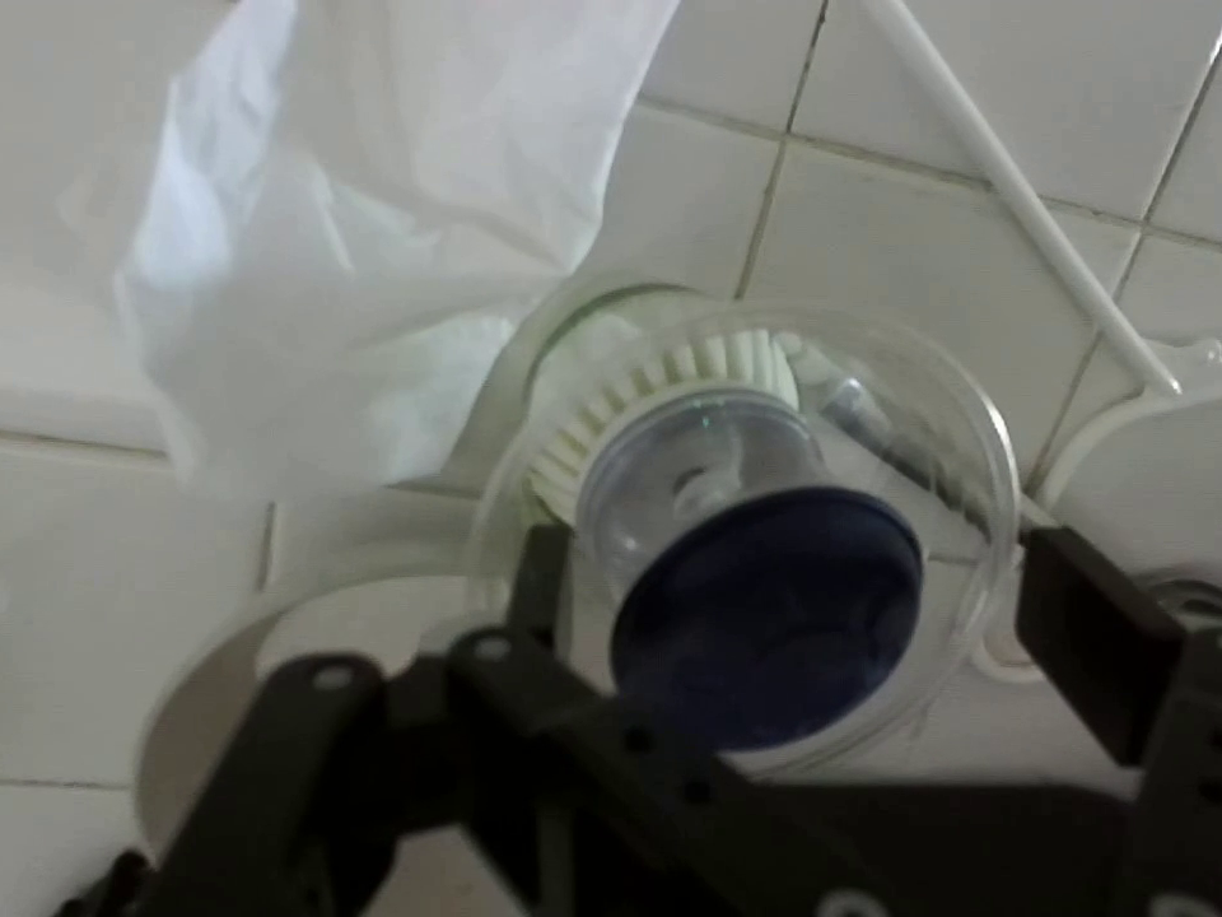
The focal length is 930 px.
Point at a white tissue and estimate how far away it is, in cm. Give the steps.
Location: (372, 212)
Opposite edges: (159, 147), (555, 284)
Size in the image = √((555 − 159)² + (284 − 147)²) = 419 px
Real size ≈ 8.6 cm
Depth = focal length × real size / size in the image = 930 × 8.6 / 419 = 19.1 cm
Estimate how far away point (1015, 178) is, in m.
0.249
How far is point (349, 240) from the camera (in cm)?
20.4
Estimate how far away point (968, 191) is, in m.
0.251
